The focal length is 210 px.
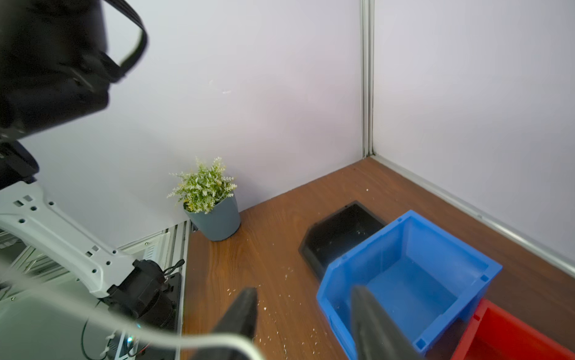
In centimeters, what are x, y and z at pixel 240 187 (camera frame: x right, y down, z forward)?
(-15.7, 2.3, 70.5)

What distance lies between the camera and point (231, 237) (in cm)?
63.9

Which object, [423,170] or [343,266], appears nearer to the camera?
[343,266]

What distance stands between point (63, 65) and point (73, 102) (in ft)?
0.126

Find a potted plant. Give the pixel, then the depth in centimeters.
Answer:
(208,200), 55.6 centimeters

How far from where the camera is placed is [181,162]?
0.617m

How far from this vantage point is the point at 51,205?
33.8 cm

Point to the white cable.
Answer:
(215, 342)

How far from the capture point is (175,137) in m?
0.585

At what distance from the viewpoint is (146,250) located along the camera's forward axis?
66.9 cm

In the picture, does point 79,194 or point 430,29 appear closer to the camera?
point 430,29

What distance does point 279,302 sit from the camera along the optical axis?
17.41 inches

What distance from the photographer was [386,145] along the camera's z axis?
73.4 cm

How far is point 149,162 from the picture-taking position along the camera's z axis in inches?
23.24

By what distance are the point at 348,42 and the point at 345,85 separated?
113 mm

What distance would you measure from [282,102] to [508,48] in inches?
19.64

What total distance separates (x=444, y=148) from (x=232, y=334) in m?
0.646

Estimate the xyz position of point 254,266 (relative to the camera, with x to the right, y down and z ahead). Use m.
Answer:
(-0.084, 0.209, 0.532)

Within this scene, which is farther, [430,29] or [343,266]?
[430,29]

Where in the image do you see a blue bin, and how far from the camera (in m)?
(342, 276), 0.365 m
